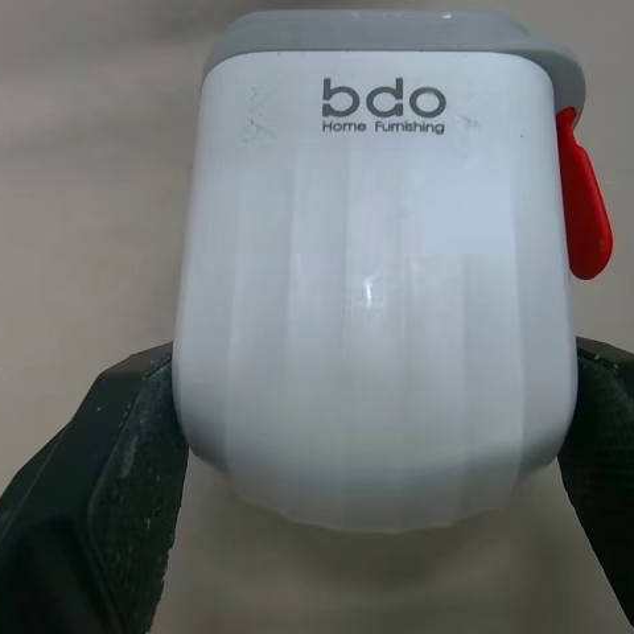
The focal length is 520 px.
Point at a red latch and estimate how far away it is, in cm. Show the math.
Location: (583, 198)
Edge pixels: (574, 109), (594, 277)
Size in pixels = sqrt((594 - 574)**2 + (277 - 109)**2) = 169 px
Actual size ~ 3.2 cm
Distance from the camera = focal length * actual size / size in pixels = 520 * 3.2 / 169 = 9.8 cm
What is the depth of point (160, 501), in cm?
7.5
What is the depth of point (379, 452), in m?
0.067
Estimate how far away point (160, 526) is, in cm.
7.4
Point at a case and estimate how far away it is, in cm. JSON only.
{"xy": [374, 292], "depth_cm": 7.2}
